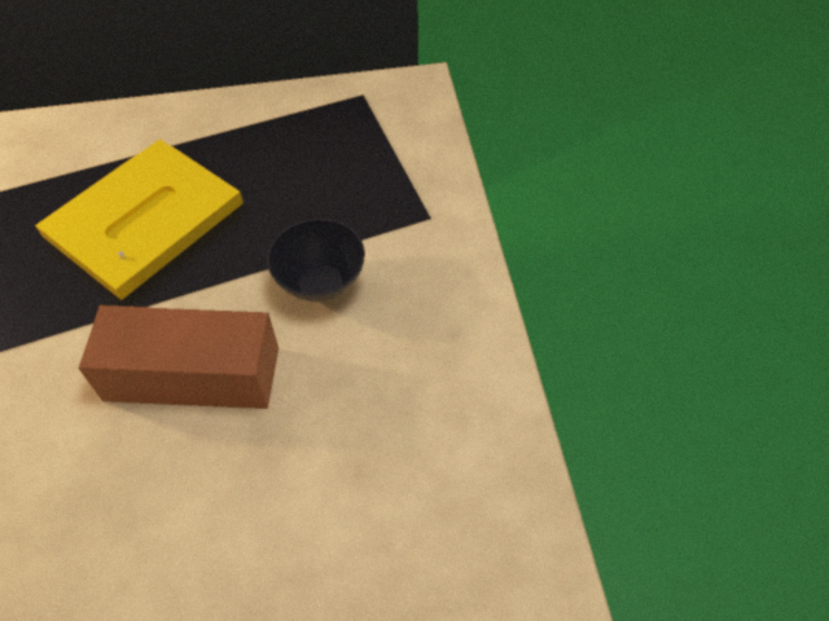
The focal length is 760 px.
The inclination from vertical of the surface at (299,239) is 26 degrees.
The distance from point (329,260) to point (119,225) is 24.2 centimeters.
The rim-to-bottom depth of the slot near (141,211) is 0.8 centimeters.
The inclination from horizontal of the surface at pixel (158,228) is 0 degrees.
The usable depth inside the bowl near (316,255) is 4.5 centimeters.
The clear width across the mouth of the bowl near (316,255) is 9.4 centimeters.
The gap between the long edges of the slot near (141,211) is 2.4 centimeters.
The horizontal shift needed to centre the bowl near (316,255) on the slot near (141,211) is 22.4 centimeters.
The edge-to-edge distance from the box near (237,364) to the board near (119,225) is 5.2 centimeters.
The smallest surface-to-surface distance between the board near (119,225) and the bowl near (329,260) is 10.7 centimeters.
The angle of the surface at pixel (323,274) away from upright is 90 degrees.
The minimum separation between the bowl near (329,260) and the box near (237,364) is 3.6 centimeters.
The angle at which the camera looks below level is 56 degrees.
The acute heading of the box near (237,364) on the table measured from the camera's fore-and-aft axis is 87 degrees.
